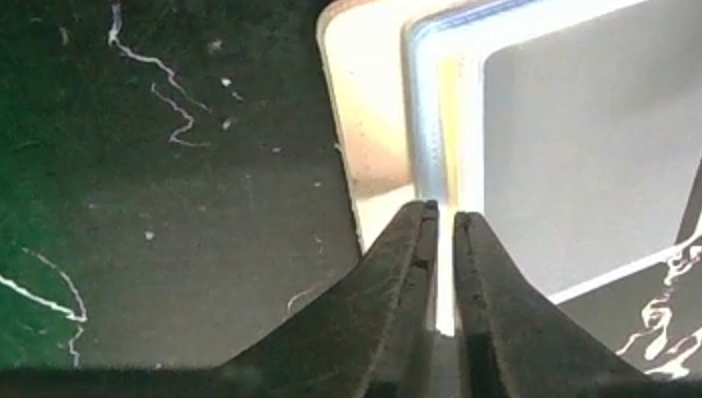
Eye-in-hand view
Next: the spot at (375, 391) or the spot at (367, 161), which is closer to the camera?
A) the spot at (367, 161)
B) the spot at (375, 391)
B

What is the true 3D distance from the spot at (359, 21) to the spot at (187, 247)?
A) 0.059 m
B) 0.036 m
A

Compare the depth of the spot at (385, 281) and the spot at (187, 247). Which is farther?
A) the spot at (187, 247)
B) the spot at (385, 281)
A

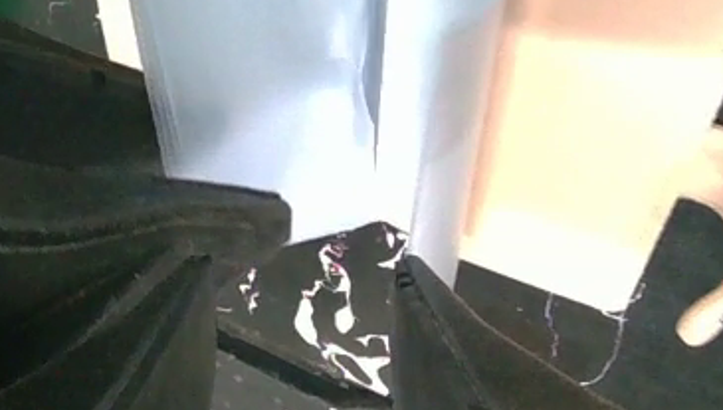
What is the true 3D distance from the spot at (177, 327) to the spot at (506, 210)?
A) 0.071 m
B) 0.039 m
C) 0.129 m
C

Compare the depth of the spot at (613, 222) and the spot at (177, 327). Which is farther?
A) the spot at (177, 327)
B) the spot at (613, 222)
B

